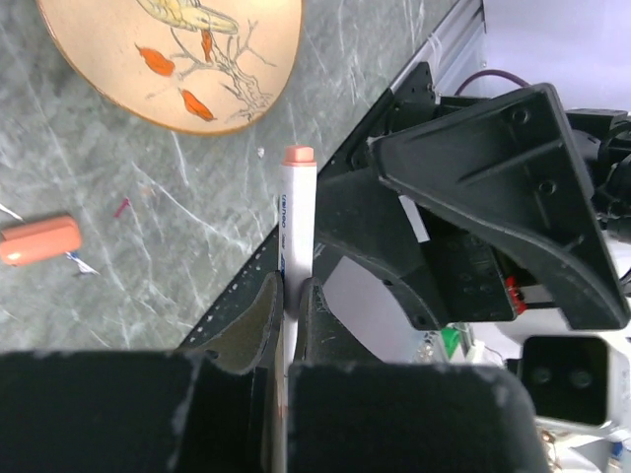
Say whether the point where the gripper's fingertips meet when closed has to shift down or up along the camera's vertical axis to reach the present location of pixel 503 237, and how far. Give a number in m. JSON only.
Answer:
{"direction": "up", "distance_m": 0.018}

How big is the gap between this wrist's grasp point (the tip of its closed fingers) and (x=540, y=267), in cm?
9.5

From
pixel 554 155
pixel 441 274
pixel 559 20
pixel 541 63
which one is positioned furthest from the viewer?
pixel 541 63

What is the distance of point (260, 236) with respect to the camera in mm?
397

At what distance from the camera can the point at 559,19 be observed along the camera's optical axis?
22.37 inches

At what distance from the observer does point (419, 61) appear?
0.521 m

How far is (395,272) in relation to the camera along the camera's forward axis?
0.199 m

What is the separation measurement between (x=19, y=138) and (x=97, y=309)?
13.1 cm

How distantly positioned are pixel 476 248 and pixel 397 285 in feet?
0.145

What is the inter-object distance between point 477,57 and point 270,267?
520 millimetres

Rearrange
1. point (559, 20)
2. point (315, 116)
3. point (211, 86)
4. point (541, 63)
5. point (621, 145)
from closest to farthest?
point (621, 145), point (211, 86), point (315, 116), point (559, 20), point (541, 63)

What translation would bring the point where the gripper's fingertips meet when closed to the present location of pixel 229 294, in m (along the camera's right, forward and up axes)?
(-0.079, 0.235, -0.037)

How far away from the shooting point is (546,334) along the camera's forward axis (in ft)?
0.652

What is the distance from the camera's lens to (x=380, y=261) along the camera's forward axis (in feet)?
0.636

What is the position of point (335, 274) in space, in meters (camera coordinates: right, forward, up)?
(0.028, 0.506, -0.046)

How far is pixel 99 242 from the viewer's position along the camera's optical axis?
28.1 cm

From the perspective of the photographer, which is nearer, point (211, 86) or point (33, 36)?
point (33, 36)

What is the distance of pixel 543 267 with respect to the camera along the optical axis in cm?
14.9

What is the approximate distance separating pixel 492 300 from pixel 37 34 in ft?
0.977

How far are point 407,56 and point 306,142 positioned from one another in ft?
0.700

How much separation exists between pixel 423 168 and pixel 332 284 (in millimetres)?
394

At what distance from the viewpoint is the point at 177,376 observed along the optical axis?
0.033m

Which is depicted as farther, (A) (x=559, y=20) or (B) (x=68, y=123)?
(A) (x=559, y=20)

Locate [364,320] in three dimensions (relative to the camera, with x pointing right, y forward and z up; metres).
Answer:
(0.077, 0.592, -0.125)

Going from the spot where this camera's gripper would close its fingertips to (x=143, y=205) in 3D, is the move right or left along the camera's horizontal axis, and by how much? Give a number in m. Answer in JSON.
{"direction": "left", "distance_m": 0.127}

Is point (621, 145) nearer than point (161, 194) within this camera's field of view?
Yes

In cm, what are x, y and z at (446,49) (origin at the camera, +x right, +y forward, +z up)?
(19.5, 56.6, 28.0)
